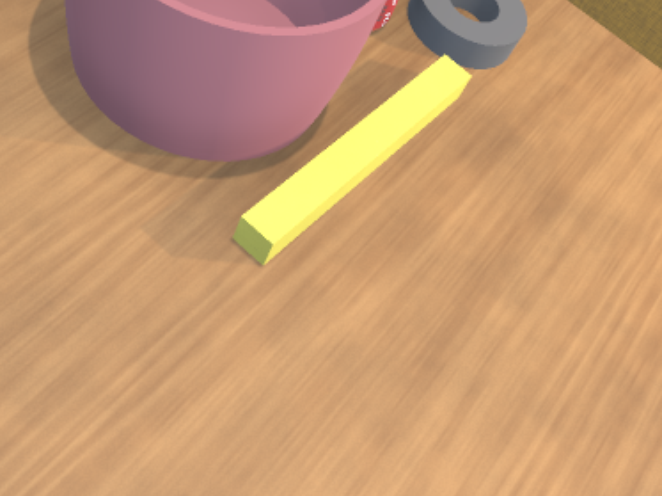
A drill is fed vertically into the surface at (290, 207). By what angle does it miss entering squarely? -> 0 degrees
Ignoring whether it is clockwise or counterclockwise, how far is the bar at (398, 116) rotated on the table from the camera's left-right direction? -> 51 degrees
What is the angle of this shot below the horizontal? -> 52 degrees
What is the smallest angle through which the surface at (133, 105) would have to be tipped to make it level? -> 82 degrees
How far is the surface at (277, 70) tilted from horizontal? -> 89 degrees
